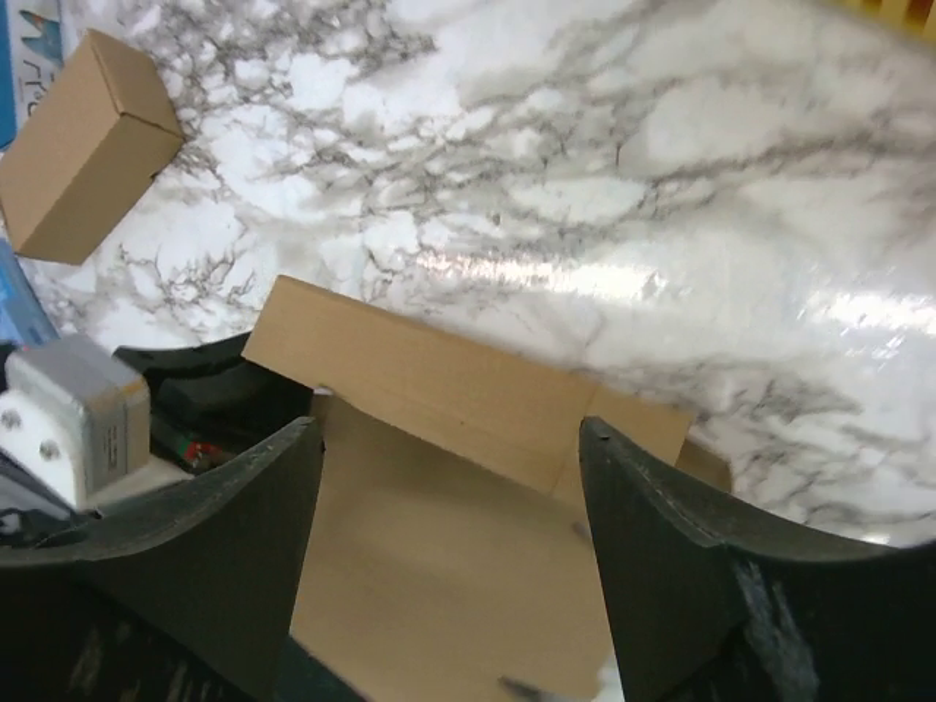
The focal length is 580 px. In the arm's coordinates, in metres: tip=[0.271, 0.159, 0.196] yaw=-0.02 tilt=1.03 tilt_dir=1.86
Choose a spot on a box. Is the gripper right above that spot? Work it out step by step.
Box: at (98, 138)
Where the gripper would land: (562, 418)
Error right in the image ~ -0.366 m
Error up in the image ~ 0.211 m
Image right, in the arm's axes = (cos(yaw), sin(yaw)) = (cos(-0.02), sin(-0.02)) = (1.000, -0.020)
Image up, in the arm's axes = (-sin(yaw), cos(yaw)) = (0.020, 1.000)
Move = error right * image right + error up * image up = -0.366 * (1.000, -0.020) + 0.211 * (0.020, 1.000) = (-0.362, 0.218) m
Target = tip + move = (0.271, 0.159) + (-0.362, 0.218) = (-0.091, 0.377) m
Length of the move = sqrt((-0.362)**2 + 0.218**2) = 0.423 m
Lined up (within 0.02 m)? 0.423 >= 0.02, so no
